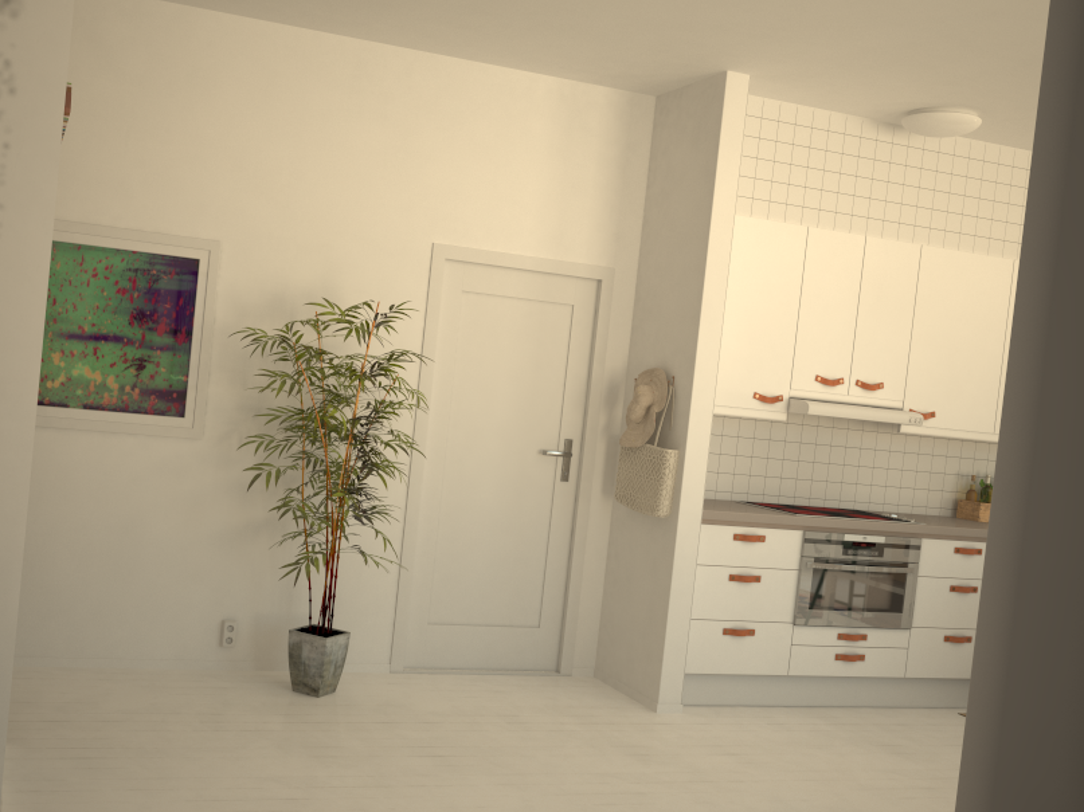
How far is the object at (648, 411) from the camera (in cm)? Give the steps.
Opposite edges: (658, 367), (636, 446)
Physical size ≈ 38.9 cm
Size in pixels = sqrt((658 - 636)^2 + (446 - 367)^2) = 82 px
Focal length ≈ 1190 px
Depth = focal length * physical size / size in pixels = 1190 * 38.9 / 82 = 564.5 cm
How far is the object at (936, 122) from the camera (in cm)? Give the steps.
Opposite edges: (901, 122), (981, 122)
Physical size ≈ 38.2 cm
Size in pixels = 981 - 901 = 80 px
Depth = focal length * physical size / size in pixels = 1190 * 38.2 / 80 = 568.2 cm
